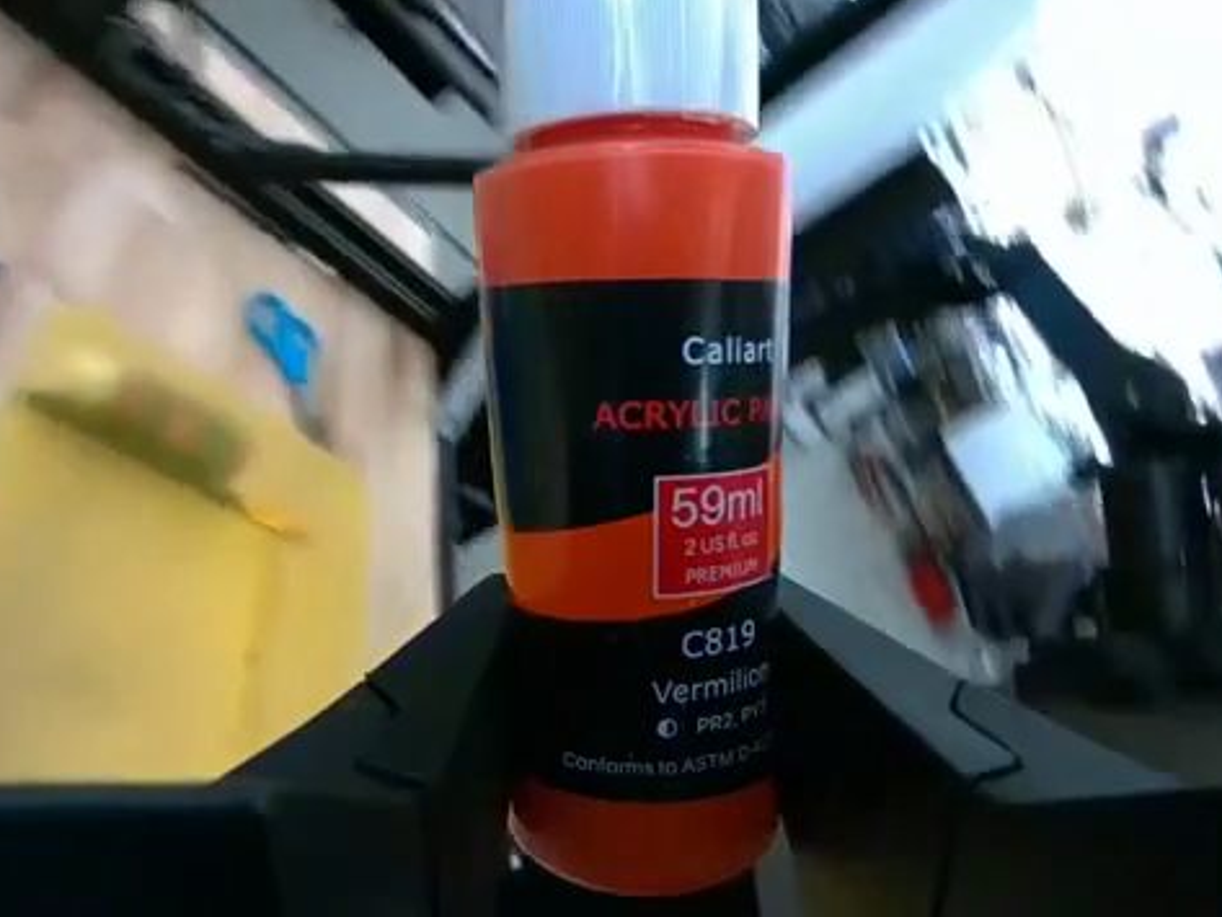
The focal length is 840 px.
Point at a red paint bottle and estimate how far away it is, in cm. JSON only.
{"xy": [634, 210], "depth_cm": 7.6}
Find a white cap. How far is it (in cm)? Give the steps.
Pixel: (616, 50)
Endpoints: (505, 60), (758, 60)
Size in pixels = 758 - 505 = 253 px
Actual size ≈ 2.5 cm
Depth = focal length × actual size / size in pixels = 840 × 2.5 / 253 = 8.3 cm
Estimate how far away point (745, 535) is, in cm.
8.4
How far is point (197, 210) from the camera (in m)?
0.598
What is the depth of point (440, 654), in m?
0.080
